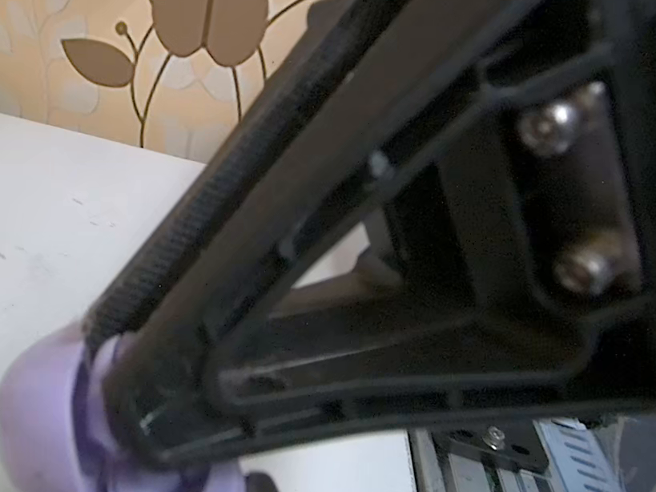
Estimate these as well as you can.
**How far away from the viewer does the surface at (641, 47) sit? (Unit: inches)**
2.9 in

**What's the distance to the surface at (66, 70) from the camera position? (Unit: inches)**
26.7 in

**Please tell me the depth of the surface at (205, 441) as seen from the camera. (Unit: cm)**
7.5 cm

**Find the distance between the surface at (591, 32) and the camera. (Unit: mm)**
69 mm

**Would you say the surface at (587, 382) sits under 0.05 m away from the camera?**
No

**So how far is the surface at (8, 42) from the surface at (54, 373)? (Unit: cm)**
76.9 cm

